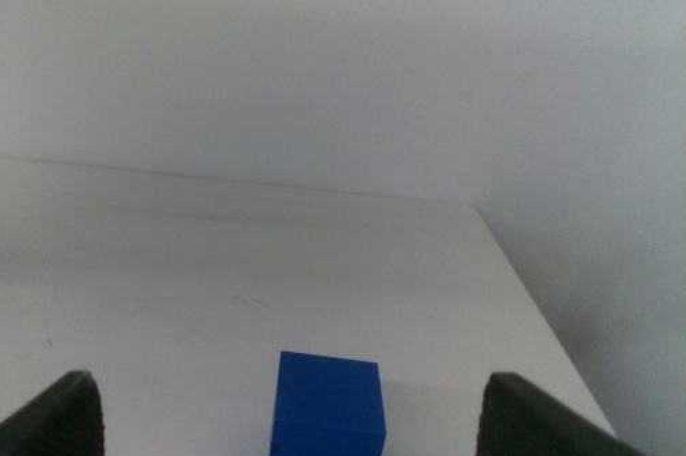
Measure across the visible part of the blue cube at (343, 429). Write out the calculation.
Actual span ≈ 4.6 cm
Endpoints: (274, 422), (385, 434)
Span in the image = √((385 − 274)² + (434 − 422)²) = 112 px
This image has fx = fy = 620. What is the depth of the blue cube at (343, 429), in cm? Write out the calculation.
Depth = focal length × actual span ÷ span in the image = 620 × 4.6 ÷ 112 = 25.5 cm
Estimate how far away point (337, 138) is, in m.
0.627
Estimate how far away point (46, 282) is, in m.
0.443
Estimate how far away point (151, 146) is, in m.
0.642
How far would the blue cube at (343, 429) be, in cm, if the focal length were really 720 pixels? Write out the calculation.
Depth = focal length × actual span ÷ span in the image = 720 × 4.6 ÷ 112 = 29.6 cm
